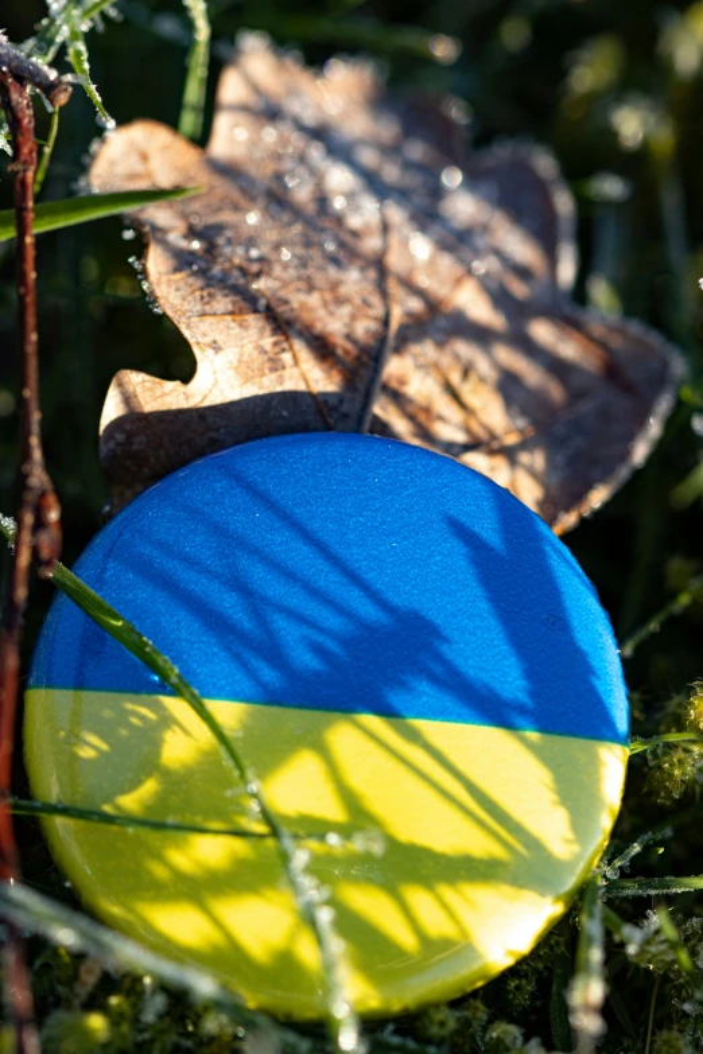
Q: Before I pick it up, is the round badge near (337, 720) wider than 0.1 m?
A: no
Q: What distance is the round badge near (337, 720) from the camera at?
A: 0.126 m
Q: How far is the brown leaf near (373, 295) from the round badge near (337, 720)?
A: 0.050 m
